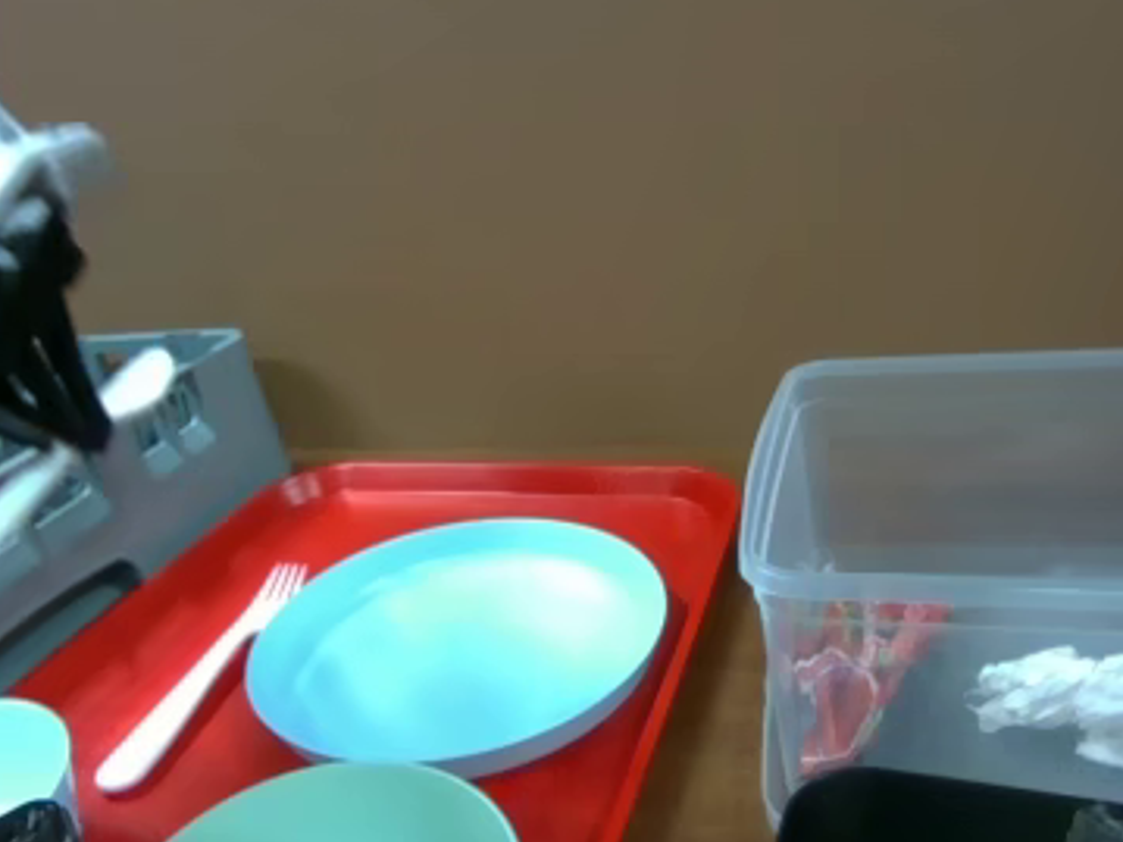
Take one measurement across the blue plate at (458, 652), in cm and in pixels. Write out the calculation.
True size ≈ 17.8 cm
Edges: (254, 647), (652, 647)
Size in pixels = 652 − 254 = 398 px
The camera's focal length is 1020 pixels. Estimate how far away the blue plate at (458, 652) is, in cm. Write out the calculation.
Depth = focal length × true size ÷ size in pixels = 1020 × 17.8 ÷ 398 = 45.6 cm
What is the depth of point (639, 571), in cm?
46.9
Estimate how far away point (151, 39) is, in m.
0.616
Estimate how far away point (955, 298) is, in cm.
55.1
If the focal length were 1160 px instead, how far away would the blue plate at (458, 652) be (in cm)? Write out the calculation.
Depth = focal length × true size ÷ size in pixels = 1160 × 17.8 ÷ 398 = 51.9 cm
